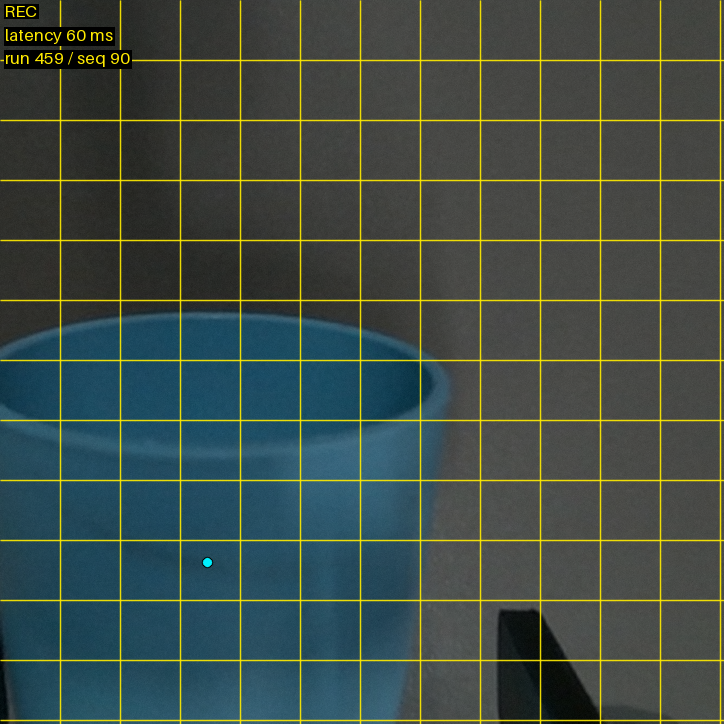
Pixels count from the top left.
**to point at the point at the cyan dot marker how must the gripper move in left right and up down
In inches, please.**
0.1 in to the left and 1.4 in up

